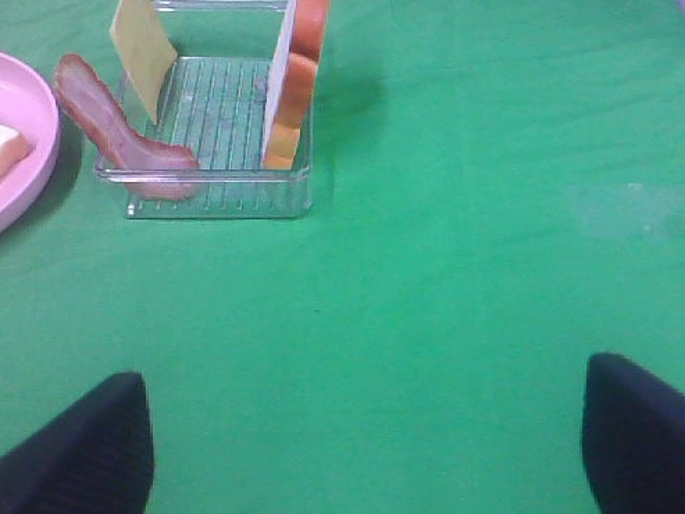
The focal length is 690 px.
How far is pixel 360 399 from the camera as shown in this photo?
1.269 feet

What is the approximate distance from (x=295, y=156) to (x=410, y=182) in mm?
84

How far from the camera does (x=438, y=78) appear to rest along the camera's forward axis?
0.555 meters

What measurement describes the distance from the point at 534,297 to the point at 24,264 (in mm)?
317

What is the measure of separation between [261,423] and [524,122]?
11.91 inches

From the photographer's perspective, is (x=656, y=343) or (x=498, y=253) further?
(x=498, y=253)

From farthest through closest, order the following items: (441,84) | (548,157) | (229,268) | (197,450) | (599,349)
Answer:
(441,84) → (548,157) → (229,268) → (599,349) → (197,450)

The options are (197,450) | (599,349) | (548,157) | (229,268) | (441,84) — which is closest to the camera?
(197,450)

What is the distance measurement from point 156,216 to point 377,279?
0.153 meters

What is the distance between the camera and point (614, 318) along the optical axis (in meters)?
0.419

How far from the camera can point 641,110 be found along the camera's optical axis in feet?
1.755

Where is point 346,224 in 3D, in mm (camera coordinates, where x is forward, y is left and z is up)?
(462, -3, 22)

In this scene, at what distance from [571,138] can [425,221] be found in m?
0.142

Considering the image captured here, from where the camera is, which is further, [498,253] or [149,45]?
[149,45]

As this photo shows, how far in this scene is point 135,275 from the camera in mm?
436

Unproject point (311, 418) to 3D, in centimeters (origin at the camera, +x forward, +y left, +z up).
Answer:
(37.9, 1.6, -8.7)

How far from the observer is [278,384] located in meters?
0.392

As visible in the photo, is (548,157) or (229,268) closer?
(229,268)

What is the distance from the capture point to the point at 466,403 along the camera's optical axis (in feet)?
1.264

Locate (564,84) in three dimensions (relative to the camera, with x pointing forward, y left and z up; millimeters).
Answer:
(553, -179, 139)

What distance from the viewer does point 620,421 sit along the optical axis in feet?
0.344

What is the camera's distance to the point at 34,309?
1.380 ft

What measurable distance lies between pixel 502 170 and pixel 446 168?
4.0 cm
